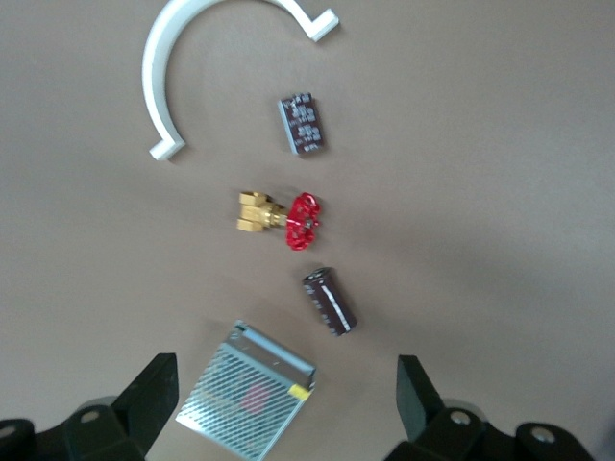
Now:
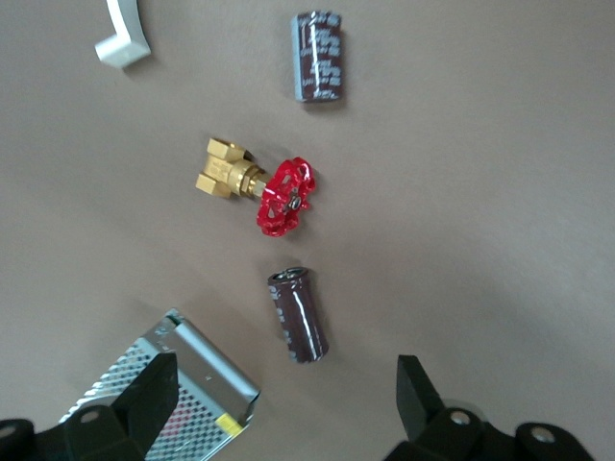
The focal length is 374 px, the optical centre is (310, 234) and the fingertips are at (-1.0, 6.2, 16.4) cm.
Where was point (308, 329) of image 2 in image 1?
[339, 310]
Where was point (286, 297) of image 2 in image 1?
[318, 290]
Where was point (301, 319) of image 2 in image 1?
[331, 305]
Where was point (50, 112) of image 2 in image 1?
[121, 200]
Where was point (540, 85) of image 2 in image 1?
[458, 103]
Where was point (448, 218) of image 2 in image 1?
[420, 208]
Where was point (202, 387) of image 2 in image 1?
[273, 370]
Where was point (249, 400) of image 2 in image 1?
[309, 374]
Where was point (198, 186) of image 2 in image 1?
[239, 228]
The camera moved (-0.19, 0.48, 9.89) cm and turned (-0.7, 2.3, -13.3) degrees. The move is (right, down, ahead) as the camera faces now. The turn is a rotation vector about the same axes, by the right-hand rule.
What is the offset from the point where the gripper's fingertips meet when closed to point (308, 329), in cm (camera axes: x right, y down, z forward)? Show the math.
In image 1: (339, 310)
Lens distortion: small
With the camera's turn undone = (339, 310) rotated by (0.7, -2.3, 13.3) degrees = (306, 308)
Parallax in y = 308 - 329 = -21 px
Pixels from centre = 308 - 234 = 74 px
Depth = (focal length * move down - pixels from centre * move ahead) / parallax = (374 * 0.48 - 74 * 9.89) / (-21) = (179.52 - 731.86) / (-21) = -552.34 / (-21) = 26.3 cm
Right of the camera = (x - centre x) * depth / focal length = (308 - 310) * 26.3 / 374 = -0.1 cm
Down from the camera = (y - centre y) * depth / focal length = (329 - 234) * 26.3 / 374 = 6.7 cm
From the fingertips = (right, down, depth) - fingertips = (-0.1, 6.7, 26.3) - (-1.0, 6.2, 16.4) = (0.9, 0.5, 9.9) cm
If I closed now, would that point be between the fingertips? no
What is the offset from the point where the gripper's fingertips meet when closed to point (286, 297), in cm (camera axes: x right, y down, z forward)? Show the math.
In image 1: (318, 290)
Lens distortion: small
With the camera's turn undone = (318, 290) rotated by (0.7, -2.3, 13.3) degrees = (291, 284)
Parallax in y = 284 - 297 = -13 px
Pixels from centre = 284 - 234 = 50 px
Depth = (focal length * move down - pixels from centre * move ahead) / parallax = (374 * 0.48 - 50 * 9.89) / (-13) = (179.52 - 494.5) / (-13) = -314.98 / (-13) = 24.2 cm
Right of the camera = (x - centre x) * depth / focal length = (286 - 310) * 24.2 / 374 = -1.6 cm
Down from the camera = (y - centre y) * depth / focal length = (297 - 234) * 24.2 / 374 = 4.1 cm
From the fingertips = (right, down, depth) - fingertips = (-1.6, 4.1, 24.2) - (-1.0, 6.2, 16.4) = (-0.6, -2.1, 7.8) cm
If I closed now, would that point be between the fingertips? no
